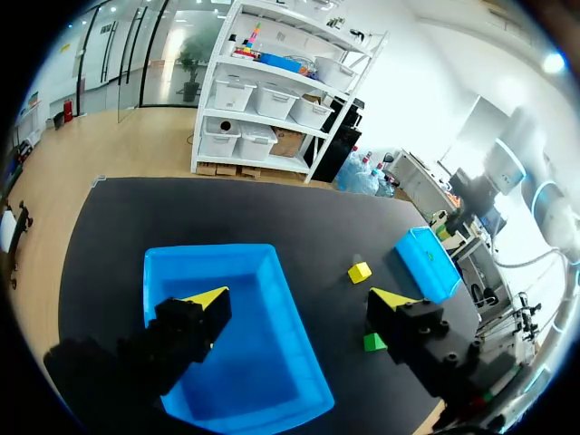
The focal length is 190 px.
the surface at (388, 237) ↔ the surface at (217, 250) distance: 48 centimeters
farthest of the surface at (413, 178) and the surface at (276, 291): The surface at (413, 178)
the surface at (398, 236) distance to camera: 56 centimeters
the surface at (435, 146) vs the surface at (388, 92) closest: The surface at (388, 92)
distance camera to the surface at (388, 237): 52 centimeters
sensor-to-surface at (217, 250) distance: 22 centimeters
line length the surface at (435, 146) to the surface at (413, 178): 90 centimeters
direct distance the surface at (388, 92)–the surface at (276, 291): 257 centimeters
